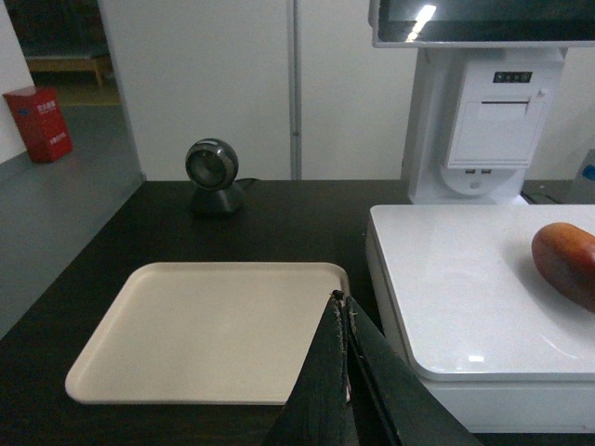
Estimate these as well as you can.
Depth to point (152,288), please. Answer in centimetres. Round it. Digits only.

51

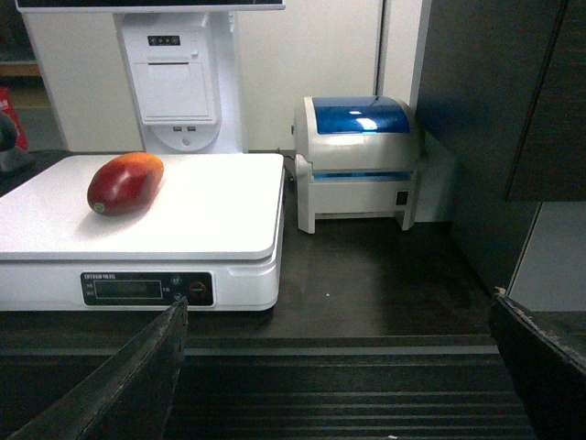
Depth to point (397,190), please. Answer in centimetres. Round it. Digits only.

51

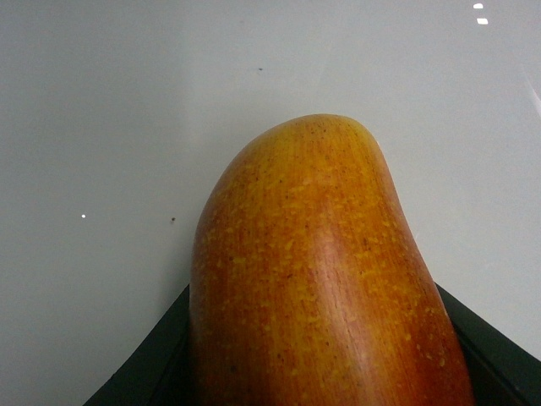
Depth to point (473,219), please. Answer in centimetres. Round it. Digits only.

13

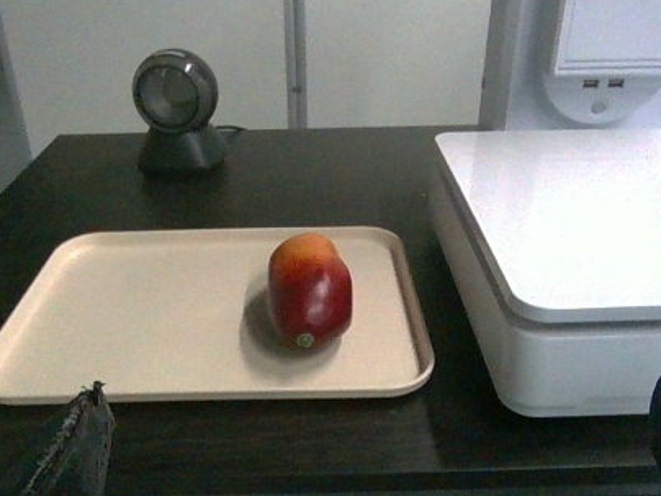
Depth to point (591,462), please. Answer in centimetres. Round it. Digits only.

37

